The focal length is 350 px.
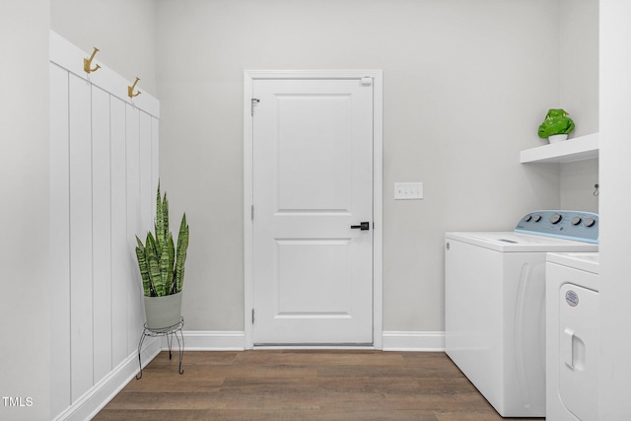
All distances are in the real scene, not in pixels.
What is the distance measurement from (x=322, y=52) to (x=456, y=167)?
123 cm

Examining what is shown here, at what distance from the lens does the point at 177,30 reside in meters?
2.42

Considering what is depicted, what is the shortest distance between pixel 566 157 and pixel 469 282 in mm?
1010

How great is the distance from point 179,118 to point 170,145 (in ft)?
0.65

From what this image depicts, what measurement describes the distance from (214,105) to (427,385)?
7.29 feet

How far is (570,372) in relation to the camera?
1.34 metres

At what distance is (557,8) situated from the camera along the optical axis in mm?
2434

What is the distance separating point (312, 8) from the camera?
242 cm

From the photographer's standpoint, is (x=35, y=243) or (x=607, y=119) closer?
(x=607, y=119)

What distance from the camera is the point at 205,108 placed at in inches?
95.8

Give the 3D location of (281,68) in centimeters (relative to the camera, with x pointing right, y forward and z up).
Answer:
(-24, 243, 98)

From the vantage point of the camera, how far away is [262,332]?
2.44m

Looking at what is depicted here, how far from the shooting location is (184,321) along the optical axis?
2453 millimetres

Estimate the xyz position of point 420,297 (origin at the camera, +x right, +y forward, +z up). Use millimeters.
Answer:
(737, 2455, -609)

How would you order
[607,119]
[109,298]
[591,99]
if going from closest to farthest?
[607,119]
[109,298]
[591,99]

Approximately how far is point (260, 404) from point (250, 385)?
0.69 feet

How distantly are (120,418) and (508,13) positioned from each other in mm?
3361

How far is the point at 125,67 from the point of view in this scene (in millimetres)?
2027

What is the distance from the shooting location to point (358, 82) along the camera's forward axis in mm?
2426

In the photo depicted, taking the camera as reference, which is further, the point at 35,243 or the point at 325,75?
the point at 325,75

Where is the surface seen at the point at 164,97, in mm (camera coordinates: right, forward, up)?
(-1051, 2428, 787)

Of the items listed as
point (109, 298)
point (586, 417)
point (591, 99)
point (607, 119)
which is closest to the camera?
point (607, 119)

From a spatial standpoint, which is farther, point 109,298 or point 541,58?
point 541,58
